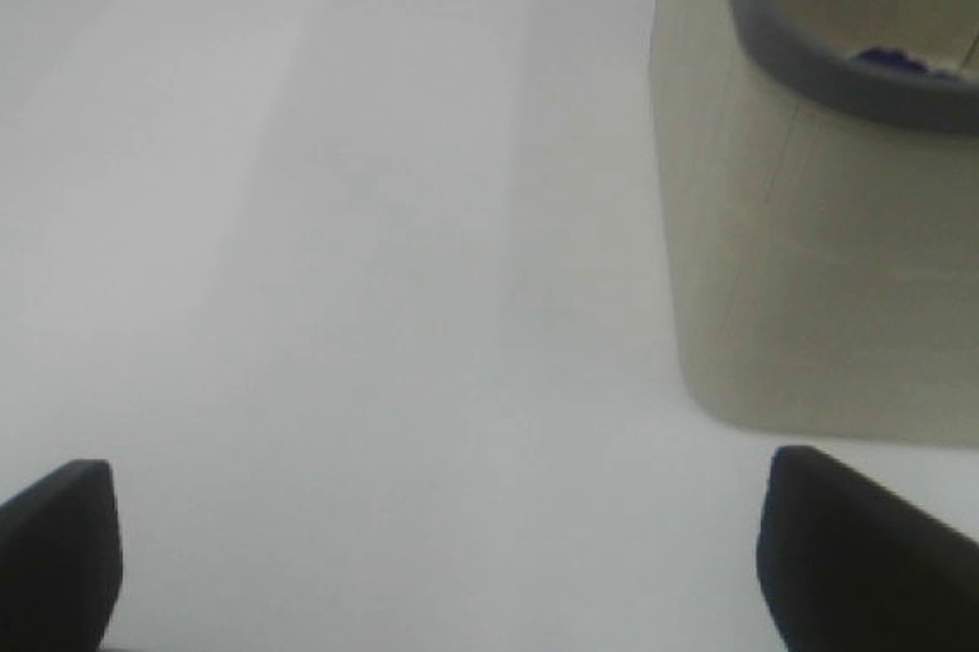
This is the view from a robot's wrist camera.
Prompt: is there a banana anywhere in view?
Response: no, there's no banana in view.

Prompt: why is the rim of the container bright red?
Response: the rim isn't red, it's dark grey.

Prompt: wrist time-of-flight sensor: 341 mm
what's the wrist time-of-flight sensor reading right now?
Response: it's reading 341 mm.

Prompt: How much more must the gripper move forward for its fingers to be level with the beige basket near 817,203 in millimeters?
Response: 161 mm.

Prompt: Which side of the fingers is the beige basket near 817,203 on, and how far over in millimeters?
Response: Right: 125 mm.

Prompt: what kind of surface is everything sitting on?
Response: a plain, smooth white surface

